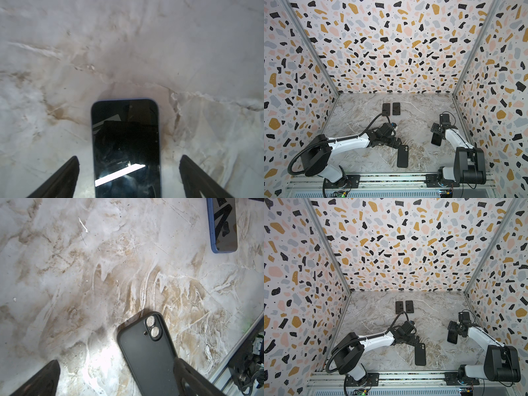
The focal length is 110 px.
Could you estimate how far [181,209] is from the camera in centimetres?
21.6

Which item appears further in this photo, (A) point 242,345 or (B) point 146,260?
(A) point 242,345

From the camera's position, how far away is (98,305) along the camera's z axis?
0.14 metres

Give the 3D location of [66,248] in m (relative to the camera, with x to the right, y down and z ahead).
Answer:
(-0.079, -0.054, 0.130)

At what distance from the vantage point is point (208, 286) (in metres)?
0.24

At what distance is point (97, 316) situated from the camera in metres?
0.14

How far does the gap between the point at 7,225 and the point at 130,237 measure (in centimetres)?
14.2

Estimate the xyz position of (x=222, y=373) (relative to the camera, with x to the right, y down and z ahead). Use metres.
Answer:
(0.181, 0.145, 0.257)

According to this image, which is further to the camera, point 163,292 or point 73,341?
point 163,292

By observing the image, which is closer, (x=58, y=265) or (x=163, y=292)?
(x=58, y=265)

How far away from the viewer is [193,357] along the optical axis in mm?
219

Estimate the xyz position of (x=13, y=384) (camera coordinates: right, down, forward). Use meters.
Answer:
(-0.123, 0.085, 0.101)

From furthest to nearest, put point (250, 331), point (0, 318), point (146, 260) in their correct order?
1. point (250, 331)
2. point (146, 260)
3. point (0, 318)

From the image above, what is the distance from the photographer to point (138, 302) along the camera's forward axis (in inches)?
6.74

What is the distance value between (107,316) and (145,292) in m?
0.07

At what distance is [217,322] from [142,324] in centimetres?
17.2

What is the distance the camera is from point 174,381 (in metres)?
0.20

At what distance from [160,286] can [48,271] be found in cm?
15.6

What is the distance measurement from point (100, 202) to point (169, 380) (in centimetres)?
26.6

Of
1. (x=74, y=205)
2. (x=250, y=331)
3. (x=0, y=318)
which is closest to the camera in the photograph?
(x=0, y=318)

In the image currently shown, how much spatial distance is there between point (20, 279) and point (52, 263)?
0.04m

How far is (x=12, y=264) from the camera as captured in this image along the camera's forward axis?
105 millimetres

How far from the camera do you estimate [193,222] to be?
22.9 cm
